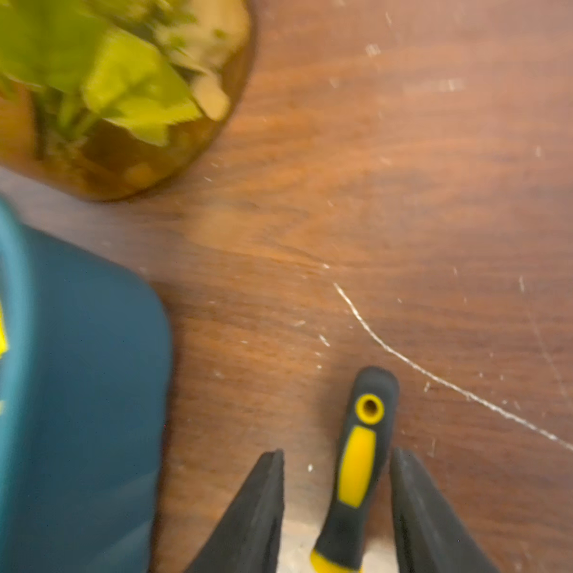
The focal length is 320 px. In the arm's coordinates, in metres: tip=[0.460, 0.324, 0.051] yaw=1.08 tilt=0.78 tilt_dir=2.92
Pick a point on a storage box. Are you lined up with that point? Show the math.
Storage box: at (87, 397)
Spot straight below the gripper: (330, 462)
Error right in the picture ~ -0.062 m
Error up in the picture ~ 0.019 m
Picture right, in the arm's axes = (cos(yaw), sin(yaw)) = (cos(1.08), sin(1.08)) = (0.471, 0.882)
Picture up, in the arm's axes = (-sin(yaw), cos(yaw)) = (-0.882, 0.471)
Move = error right * picture right + error up * picture up = -0.062 * (0.471, 0.882) + 0.019 * (-0.882, 0.471) = (-0.046, -0.046) m
New position = tip + move = (0.460, 0.324) + (-0.046, -0.046) = (0.414, 0.278) m
Length of the move = sqrt((-0.046)**2 + (-0.046)**2) = 0.065 m
Lined up (within 0.02 m)? 0.065 >= 0.02, so no
